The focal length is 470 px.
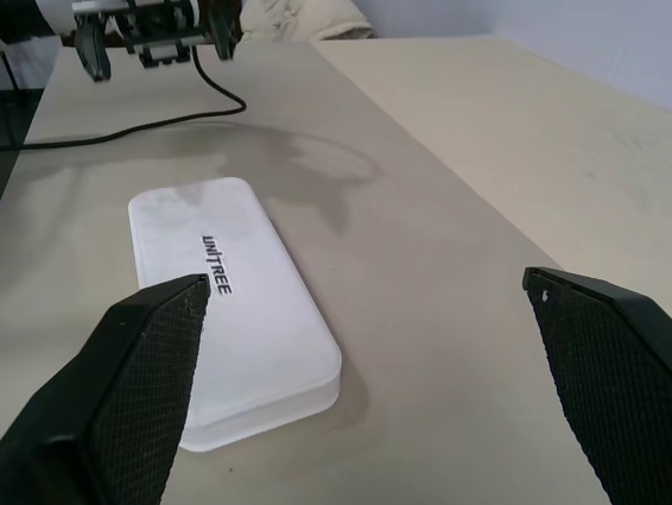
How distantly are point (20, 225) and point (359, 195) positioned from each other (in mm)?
262

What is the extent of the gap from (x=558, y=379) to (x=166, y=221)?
278mm

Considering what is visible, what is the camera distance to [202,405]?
0.675ft

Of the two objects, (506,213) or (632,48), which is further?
(632,48)

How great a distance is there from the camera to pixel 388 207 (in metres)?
0.394

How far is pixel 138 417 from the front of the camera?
66 mm

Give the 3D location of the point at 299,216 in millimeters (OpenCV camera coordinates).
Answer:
(-29, -28, 372)

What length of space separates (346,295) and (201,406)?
0.401ft

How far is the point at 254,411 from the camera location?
209mm

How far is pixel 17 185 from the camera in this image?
0.384 metres

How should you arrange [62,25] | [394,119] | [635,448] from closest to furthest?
[635,448]
[62,25]
[394,119]

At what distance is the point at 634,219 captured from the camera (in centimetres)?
41.9

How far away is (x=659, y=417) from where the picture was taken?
64 millimetres

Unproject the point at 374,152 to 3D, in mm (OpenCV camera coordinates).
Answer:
(39, -101, 475)

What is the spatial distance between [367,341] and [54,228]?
24.6 centimetres

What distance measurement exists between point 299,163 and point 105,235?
0.185 metres

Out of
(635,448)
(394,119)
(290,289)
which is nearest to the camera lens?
(635,448)

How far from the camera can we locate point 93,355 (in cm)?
6.5

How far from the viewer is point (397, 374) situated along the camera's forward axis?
9.91 inches

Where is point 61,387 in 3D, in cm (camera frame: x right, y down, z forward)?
(-3.6, 1.8, 6.0)

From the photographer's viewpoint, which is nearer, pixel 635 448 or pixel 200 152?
pixel 635 448

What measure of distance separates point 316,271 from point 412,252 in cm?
7.5
